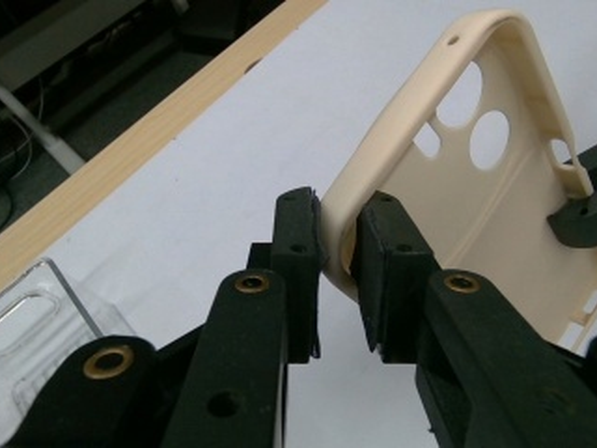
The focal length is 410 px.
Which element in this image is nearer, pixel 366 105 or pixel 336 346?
pixel 336 346

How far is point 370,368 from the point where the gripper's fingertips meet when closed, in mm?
173

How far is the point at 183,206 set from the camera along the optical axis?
373 millimetres

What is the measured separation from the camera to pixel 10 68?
1.381 meters

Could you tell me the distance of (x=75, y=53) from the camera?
1.918m

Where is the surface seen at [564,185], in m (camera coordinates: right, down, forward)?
(0.108, -0.016, 0.160)

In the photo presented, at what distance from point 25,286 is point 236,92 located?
279 mm

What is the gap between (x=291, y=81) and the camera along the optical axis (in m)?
0.436

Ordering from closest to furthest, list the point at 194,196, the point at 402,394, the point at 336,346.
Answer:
the point at 402,394 < the point at 336,346 < the point at 194,196

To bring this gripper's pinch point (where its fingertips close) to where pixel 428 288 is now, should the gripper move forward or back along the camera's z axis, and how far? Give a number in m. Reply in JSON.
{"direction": "back", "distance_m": 0.035}

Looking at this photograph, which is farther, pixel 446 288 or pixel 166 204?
pixel 166 204

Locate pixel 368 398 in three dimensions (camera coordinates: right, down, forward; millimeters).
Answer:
(43, 107, 247)

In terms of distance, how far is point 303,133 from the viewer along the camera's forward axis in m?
0.388

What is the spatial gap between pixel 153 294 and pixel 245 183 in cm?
12.2

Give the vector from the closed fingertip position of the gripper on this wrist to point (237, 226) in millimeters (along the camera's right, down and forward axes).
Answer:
(-64, 0, 234)

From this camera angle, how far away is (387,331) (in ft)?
0.277

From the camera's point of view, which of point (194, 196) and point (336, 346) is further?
point (194, 196)

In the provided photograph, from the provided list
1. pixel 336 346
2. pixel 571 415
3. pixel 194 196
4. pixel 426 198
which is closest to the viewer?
pixel 571 415

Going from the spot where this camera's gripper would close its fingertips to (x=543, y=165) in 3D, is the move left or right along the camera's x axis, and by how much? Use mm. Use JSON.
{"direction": "right", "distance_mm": 85}

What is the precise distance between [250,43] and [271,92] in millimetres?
146

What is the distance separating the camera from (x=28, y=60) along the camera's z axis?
4.633ft

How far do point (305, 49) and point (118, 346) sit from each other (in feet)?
1.489

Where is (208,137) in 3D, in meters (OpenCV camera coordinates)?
(-0.093, -0.089, 0.419)

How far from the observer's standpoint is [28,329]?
0.334 meters

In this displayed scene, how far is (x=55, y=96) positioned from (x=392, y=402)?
2.060m

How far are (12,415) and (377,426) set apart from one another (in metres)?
0.261

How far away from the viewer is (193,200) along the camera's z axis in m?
0.374
